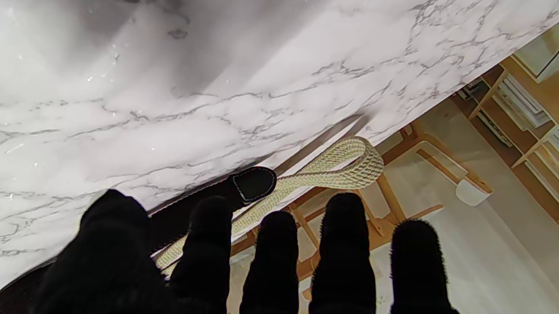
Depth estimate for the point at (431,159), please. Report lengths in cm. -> 66.2
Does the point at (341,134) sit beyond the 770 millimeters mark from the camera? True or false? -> False.
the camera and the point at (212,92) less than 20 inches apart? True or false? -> True.
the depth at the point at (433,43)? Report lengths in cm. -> 27.5
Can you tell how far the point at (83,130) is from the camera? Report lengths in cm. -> 15.6
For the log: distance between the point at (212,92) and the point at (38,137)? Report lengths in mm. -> 83
